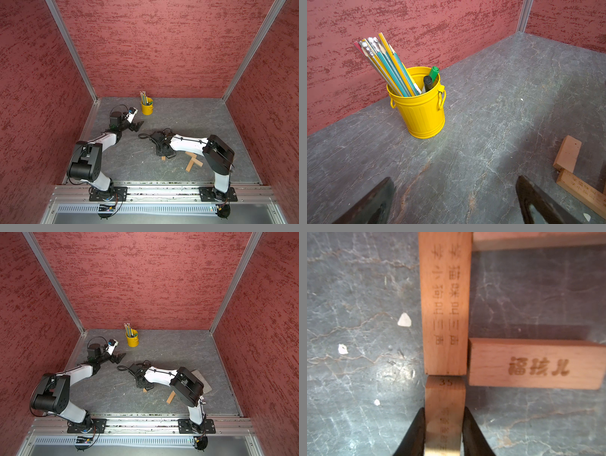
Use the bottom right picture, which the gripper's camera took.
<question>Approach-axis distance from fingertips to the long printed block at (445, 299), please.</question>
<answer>0.6 cm.</answer>
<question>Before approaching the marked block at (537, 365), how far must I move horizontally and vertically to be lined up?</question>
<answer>Right: 5.3 cm, up: 4.5 cm.</answer>
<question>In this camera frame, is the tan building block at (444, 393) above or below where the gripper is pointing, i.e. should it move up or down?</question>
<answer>Up.</answer>
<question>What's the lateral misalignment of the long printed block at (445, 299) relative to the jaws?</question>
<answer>Right: 0.1 cm.</answer>
